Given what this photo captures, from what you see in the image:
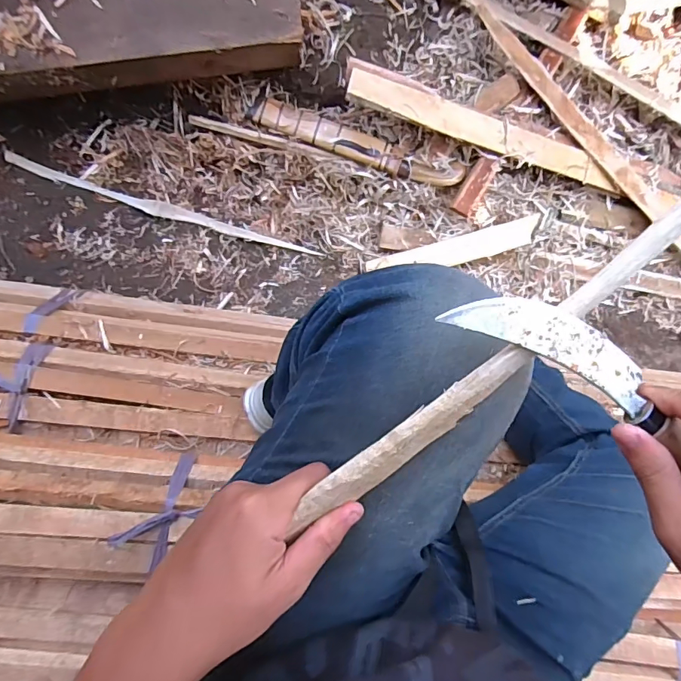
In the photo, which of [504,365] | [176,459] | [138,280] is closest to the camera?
[504,365]

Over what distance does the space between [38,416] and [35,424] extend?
1.2cm

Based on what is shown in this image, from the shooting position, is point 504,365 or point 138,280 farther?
point 138,280

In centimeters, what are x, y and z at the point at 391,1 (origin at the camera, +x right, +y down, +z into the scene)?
(10.4, -68.4, 91.8)

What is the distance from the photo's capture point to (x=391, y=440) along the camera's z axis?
0.241 metres

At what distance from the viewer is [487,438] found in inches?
10.56

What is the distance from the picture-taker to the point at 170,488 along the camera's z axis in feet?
1.842

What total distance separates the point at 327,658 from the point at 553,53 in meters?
1.075

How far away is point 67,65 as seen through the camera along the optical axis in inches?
32.14

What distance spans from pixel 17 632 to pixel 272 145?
90.0cm

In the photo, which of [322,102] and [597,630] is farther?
[322,102]

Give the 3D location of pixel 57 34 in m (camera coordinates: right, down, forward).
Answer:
(-0.470, -0.513, 0.797)

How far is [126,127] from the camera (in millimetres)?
995

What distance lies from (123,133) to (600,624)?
115.5 cm

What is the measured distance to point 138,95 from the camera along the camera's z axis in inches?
38.44

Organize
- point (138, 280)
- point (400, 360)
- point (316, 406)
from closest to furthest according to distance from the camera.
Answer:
point (400, 360) → point (316, 406) → point (138, 280)

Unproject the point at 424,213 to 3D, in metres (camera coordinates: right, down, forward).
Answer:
(0.190, -0.281, 1.008)

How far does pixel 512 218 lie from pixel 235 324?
65.8 cm

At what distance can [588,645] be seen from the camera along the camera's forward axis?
0.452m

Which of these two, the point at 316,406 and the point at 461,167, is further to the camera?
the point at 461,167

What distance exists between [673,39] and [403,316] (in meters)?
1.100

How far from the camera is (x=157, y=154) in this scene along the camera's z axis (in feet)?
3.259

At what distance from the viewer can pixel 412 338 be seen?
260mm
